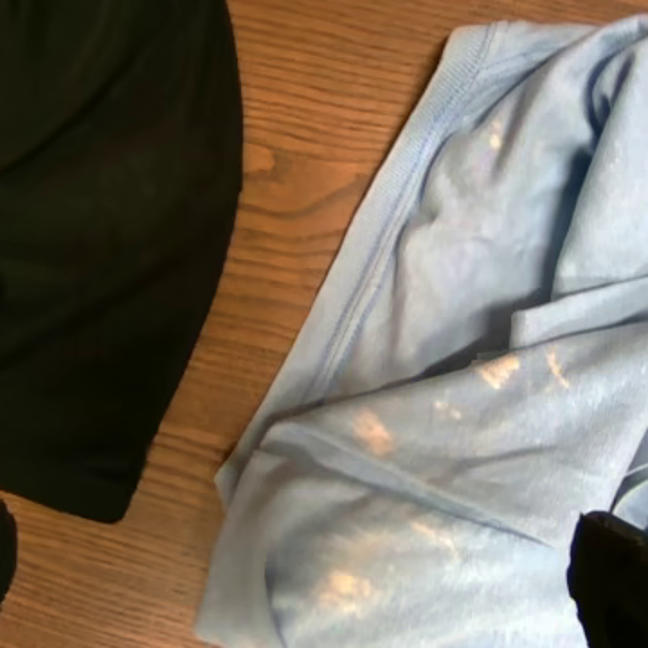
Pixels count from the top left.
Hit the cloth @ (580, 350) sideways toward the nearest side edge of the frame. Which way is that, left or right? Answer: right
Would the cloth @ (580, 350) be left of centre in a horizontally flipped copy of this image? Answer: yes
